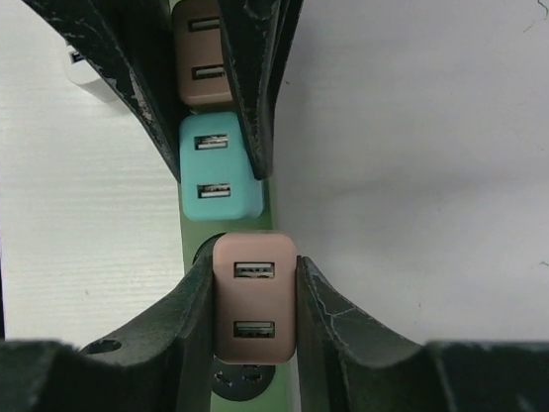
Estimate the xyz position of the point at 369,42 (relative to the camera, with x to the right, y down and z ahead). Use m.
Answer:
(0.050, -0.087, 0.231)

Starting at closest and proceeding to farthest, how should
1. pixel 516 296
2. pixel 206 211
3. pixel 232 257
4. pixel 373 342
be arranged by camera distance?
pixel 373 342 → pixel 232 257 → pixel 206 211 → pixel 516 296

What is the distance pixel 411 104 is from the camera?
0.229 meters

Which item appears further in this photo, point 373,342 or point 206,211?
point 206,211

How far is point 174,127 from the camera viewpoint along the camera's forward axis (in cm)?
15.5

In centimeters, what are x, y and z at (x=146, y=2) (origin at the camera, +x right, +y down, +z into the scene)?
(-4.1, -6.5, 13.5)

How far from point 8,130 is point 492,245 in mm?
276

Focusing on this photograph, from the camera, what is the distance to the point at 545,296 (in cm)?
22.5

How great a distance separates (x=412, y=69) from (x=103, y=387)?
0.742 feet

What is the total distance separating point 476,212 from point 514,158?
3.4 centimetres

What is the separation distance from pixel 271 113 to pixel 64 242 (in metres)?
0.153

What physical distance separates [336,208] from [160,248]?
100mm

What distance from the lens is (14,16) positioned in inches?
9.53

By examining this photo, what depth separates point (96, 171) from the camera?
0.784 feet

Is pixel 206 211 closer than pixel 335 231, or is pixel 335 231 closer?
pixel 206 211

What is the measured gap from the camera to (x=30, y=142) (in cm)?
24.1

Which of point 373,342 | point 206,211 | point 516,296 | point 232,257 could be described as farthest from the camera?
point 516,296

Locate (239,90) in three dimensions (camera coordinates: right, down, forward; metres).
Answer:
(-0.011, -0.036, 0.135)

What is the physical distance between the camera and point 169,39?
155 millimetres

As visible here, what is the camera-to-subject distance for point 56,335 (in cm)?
24.0

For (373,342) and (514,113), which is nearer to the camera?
(373,342)

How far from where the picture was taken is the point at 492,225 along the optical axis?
227mm

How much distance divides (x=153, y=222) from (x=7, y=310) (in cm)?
10.2
